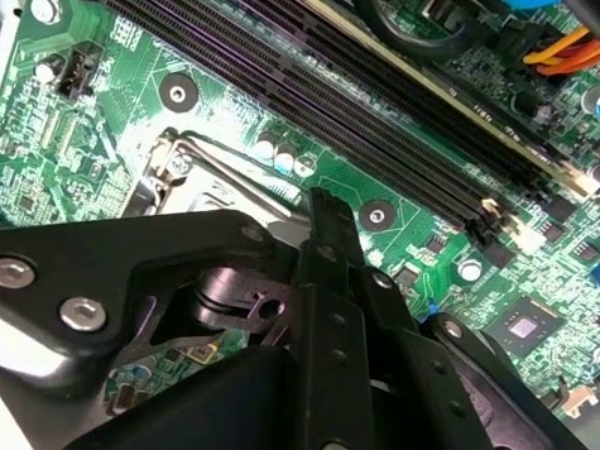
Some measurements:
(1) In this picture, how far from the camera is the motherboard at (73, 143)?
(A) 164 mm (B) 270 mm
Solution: A
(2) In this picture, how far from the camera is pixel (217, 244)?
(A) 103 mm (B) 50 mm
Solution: A
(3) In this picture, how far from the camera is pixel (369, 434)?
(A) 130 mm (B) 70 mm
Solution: B
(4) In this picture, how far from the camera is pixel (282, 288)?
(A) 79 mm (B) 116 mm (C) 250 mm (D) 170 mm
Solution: B
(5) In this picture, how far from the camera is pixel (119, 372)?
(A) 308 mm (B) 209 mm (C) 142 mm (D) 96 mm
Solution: B
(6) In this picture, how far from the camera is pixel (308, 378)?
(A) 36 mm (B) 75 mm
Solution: B
